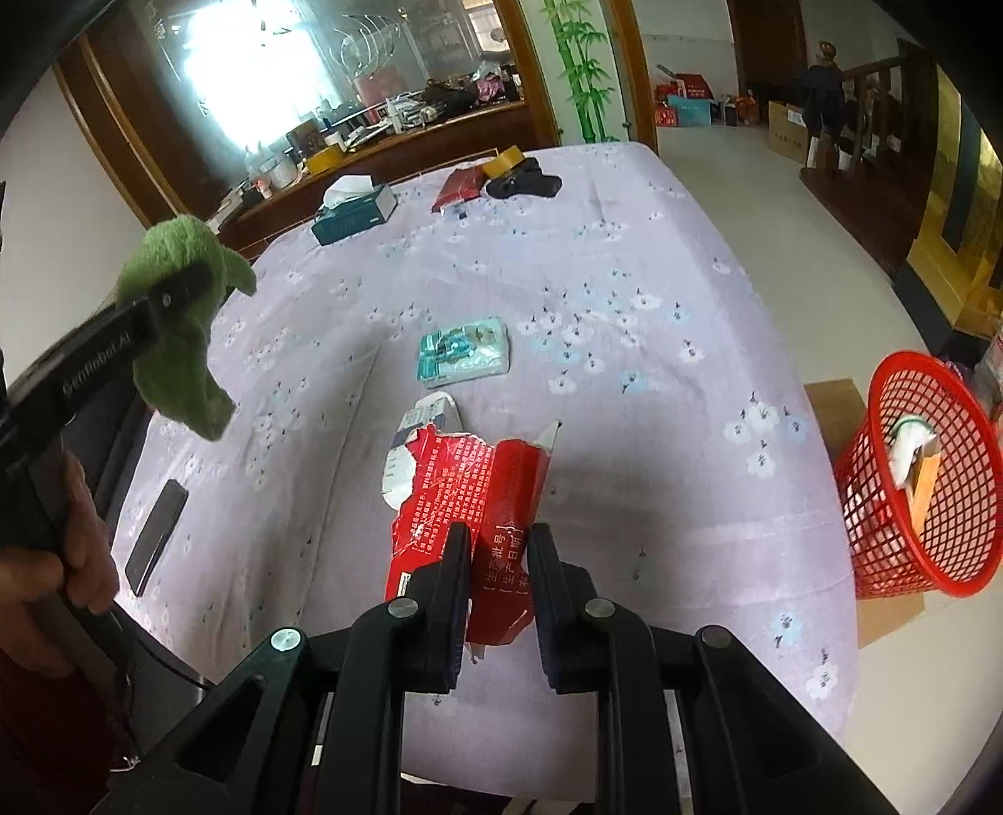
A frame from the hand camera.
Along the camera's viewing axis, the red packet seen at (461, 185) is 21.1 in out.
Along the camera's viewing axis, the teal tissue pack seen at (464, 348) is 12.2 in out.
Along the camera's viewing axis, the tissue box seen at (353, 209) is 21.9 in out.
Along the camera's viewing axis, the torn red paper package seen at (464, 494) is 4.6 in out.
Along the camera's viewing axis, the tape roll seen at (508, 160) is 20.5 in out.
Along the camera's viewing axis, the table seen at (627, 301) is 12.5 in out.
